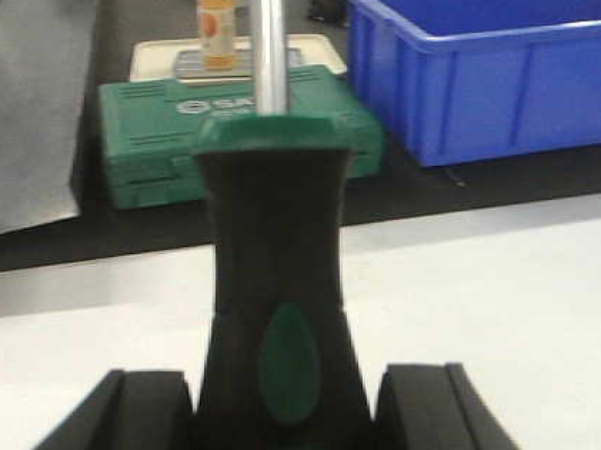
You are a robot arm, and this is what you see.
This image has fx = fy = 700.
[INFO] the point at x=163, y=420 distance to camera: 0.104 metres
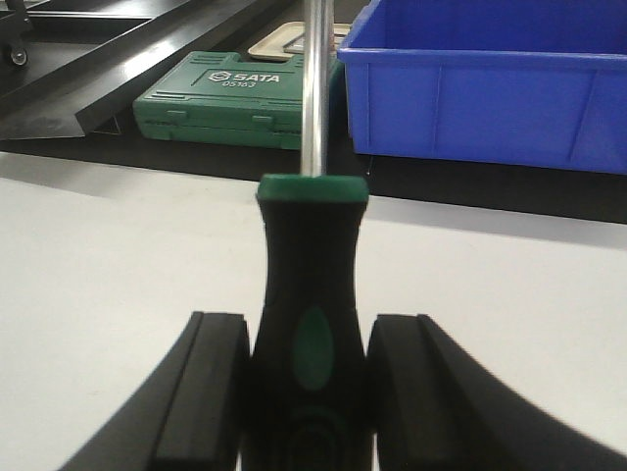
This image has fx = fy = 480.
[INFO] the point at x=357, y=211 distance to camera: 0.099 metres
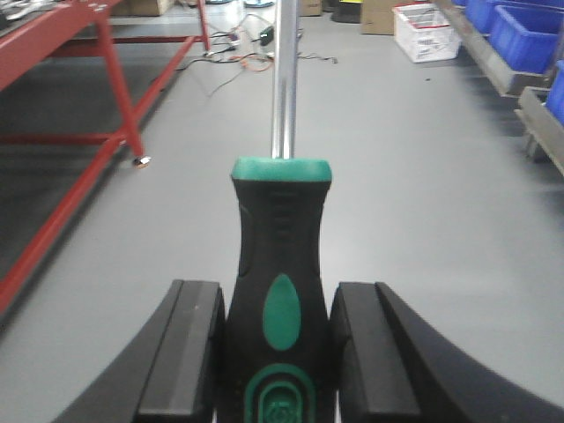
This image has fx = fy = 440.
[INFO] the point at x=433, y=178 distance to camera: 1.879 metres
